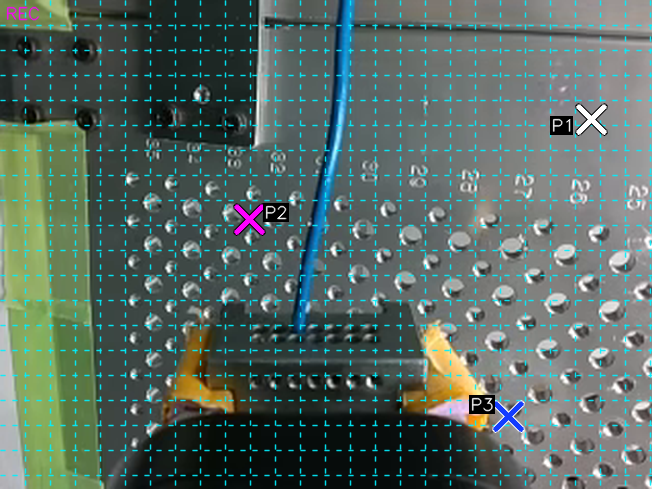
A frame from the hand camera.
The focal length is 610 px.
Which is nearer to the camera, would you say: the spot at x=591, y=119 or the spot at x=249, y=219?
the spot at x=591, y=119

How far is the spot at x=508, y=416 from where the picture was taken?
approximately 10.5 in

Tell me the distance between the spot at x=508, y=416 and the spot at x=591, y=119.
approximately 5.0 in

